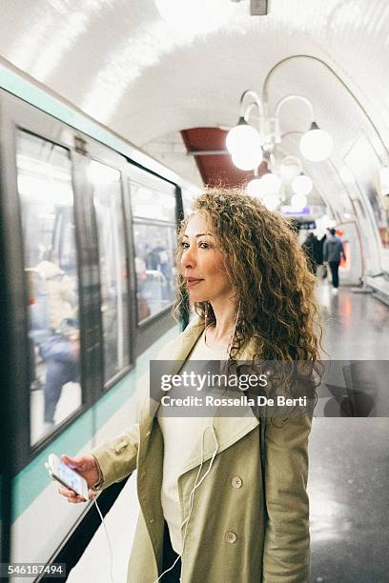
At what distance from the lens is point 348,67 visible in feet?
23.3

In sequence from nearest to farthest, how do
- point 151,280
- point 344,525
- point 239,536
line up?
point 239,536 → point 344,525 → point 151,280

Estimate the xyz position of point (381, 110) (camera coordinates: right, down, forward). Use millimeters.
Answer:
(2661, -2580, 7617)

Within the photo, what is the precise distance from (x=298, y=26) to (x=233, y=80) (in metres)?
4.09

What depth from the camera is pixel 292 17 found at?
21.6 feet

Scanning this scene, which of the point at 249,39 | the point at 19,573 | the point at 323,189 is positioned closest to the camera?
the point at 19,573

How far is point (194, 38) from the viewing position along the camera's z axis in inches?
326

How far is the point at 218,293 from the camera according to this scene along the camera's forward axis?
1.57 meters

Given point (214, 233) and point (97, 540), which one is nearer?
point (214, 233)

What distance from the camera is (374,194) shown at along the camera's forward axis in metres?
12.3

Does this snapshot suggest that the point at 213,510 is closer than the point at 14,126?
Yes

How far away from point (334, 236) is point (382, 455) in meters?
14.0

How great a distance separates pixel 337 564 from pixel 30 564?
1.54 m

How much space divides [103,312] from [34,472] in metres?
1.40

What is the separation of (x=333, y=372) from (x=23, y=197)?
4.70 meters

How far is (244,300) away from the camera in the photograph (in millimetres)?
1518

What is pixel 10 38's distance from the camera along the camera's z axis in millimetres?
5617

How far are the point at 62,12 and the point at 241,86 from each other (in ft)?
19.3

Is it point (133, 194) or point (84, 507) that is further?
point (133, 194)

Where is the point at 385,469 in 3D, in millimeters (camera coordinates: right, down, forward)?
(1367, 1271, 3834)

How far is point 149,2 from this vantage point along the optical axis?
247 inches

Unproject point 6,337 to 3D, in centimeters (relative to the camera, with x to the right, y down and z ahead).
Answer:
(-77, 19, 220)

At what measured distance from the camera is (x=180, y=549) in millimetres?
1569
